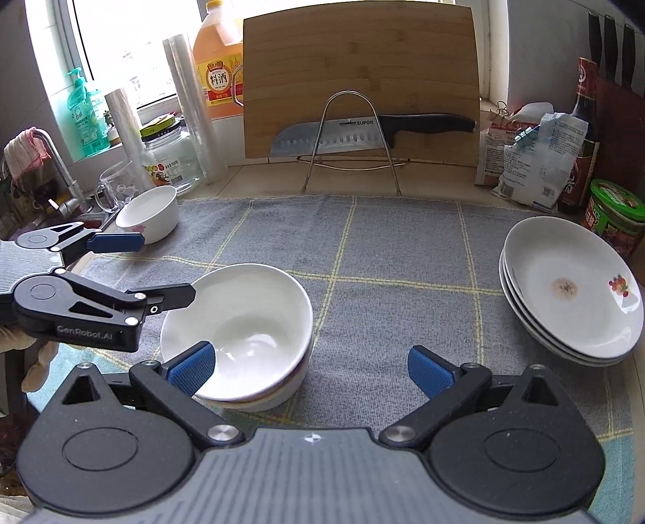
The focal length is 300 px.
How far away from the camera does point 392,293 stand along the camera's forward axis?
285 mm

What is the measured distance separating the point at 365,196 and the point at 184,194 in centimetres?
34.0

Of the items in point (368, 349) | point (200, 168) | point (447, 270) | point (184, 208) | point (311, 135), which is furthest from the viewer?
point (200, 168)

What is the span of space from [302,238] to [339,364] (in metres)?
0.174

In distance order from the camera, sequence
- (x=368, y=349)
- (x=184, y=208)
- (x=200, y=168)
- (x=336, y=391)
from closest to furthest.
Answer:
(x=336, y=391)
(x=368, y=349)
(x=184, y=208)
(x=200, y=168)

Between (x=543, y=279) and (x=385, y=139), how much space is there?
0.265m

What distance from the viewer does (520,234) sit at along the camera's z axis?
25.7 cm

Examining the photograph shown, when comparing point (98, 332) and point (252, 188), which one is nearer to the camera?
point (98, 332)

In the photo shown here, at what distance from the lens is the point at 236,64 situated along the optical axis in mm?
420

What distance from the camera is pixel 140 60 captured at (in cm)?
53.9

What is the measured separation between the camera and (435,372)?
0.101 meters

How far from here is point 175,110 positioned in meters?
0.607

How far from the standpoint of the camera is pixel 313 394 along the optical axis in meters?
0.227

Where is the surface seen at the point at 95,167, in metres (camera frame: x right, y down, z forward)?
(-0.622, -0.314, 0.651)

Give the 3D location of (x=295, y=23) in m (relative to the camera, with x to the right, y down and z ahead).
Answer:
(-0.025, -0.380, 0.329)

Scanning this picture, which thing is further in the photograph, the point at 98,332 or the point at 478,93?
the point at 478,93

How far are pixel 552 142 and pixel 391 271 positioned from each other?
0.297 m

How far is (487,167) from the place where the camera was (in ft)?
1.232

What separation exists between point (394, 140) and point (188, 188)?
0.386 meters

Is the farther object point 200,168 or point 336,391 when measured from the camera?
point 200,168

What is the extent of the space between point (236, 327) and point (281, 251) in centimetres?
13.0

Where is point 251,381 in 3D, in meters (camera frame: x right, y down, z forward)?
(-0.049, 0.084, 0.227)

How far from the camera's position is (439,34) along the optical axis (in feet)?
0.931
